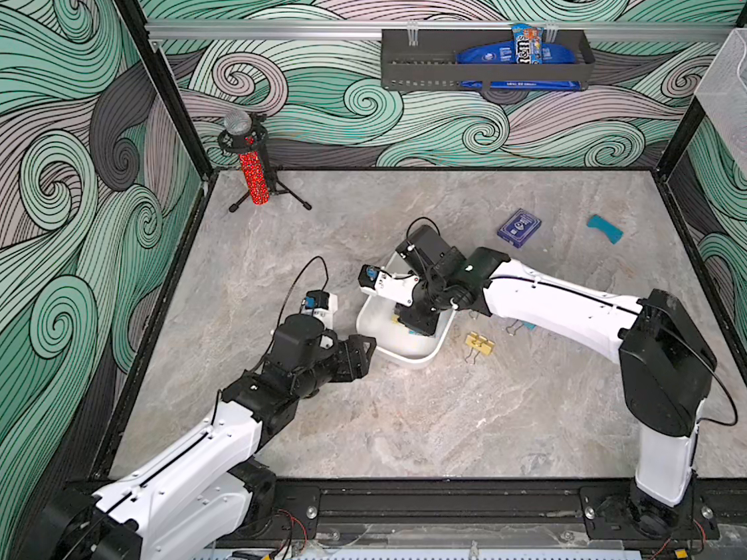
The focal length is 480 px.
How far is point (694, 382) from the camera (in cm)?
49.9
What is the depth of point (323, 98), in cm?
112.9
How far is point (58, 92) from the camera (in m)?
0.766
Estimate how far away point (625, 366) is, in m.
0.480
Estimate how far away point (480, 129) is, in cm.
120.5
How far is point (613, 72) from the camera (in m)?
1.066
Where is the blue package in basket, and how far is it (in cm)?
(529, 46), 91.8 cm
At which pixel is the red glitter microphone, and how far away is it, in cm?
(256, 184), 104.6 cm
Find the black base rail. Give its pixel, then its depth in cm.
(593, 514), 74.0 cm
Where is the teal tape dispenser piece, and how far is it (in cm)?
(613, 234), 110.0 cm
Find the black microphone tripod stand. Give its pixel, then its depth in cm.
(254, 141), 95.5 cm
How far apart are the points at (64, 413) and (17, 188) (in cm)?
36.8
